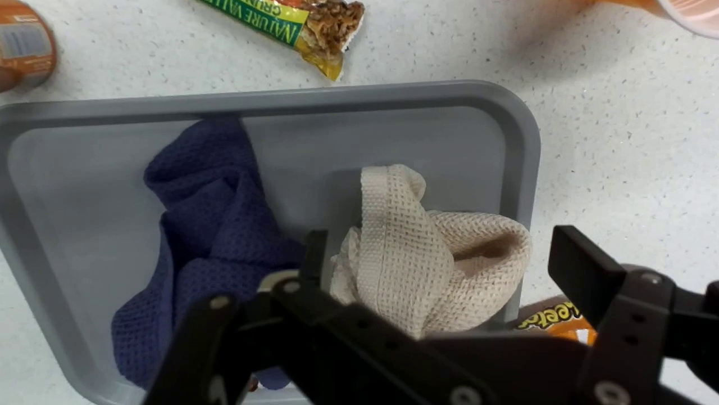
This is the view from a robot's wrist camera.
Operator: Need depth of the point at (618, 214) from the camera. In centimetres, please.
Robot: ~33.2 cm
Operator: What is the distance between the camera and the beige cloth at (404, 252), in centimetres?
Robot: ~26.3 cm
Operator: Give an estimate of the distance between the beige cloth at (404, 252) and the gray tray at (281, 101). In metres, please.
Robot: ~0.135 m
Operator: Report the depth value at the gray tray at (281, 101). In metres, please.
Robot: ~0.288 m
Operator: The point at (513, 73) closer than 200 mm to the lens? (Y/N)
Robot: N
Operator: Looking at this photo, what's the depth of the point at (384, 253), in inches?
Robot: ~10.4 in
